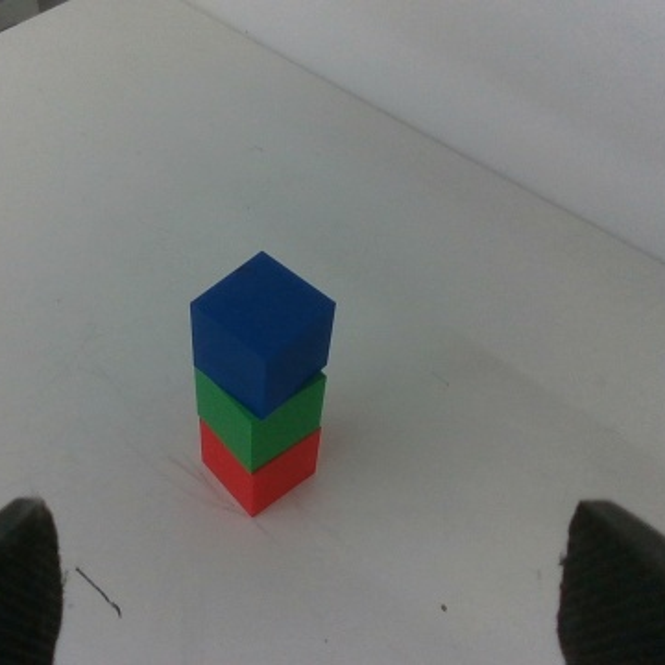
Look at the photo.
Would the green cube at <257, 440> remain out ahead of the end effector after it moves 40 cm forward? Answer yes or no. no
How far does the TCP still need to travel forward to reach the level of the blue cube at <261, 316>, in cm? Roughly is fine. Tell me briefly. That'd be 26 cm.
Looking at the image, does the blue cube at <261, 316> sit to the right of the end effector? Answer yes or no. no
